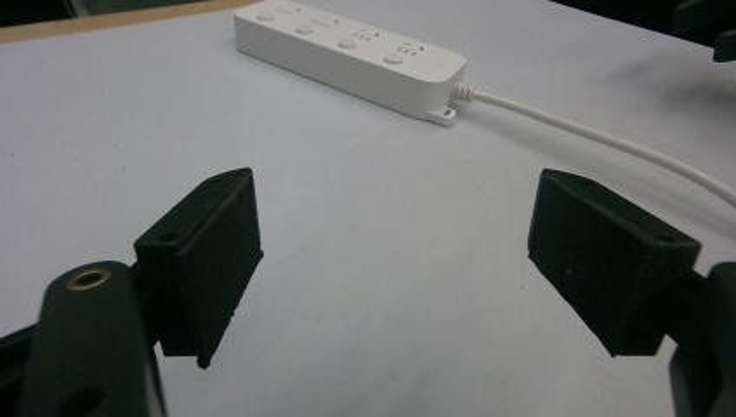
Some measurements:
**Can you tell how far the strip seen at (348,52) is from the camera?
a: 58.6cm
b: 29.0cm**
b: 29.0cm

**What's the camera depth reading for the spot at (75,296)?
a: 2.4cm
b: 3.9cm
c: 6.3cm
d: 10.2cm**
c: 6.3cm

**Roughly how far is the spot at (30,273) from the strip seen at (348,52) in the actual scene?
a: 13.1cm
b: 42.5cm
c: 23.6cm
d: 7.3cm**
c: 23.6cm

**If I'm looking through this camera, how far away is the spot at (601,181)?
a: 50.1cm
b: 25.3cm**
b: 25.3cm

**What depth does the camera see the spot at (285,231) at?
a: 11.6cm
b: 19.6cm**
b: 19.6cm

